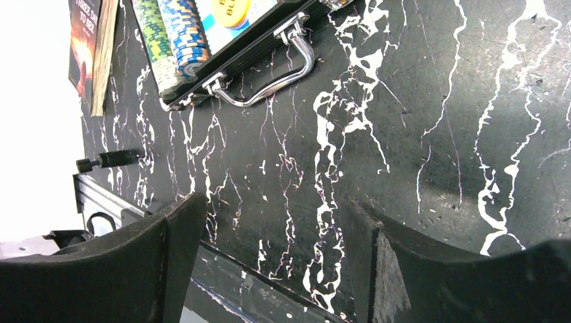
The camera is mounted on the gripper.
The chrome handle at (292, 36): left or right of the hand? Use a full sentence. To center on the chrome handle at (292, 36), the arm must translate right.
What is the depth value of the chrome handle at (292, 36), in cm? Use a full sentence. The range from the camera to the chrome handle at (292, 36) is 23.3 centimeters.
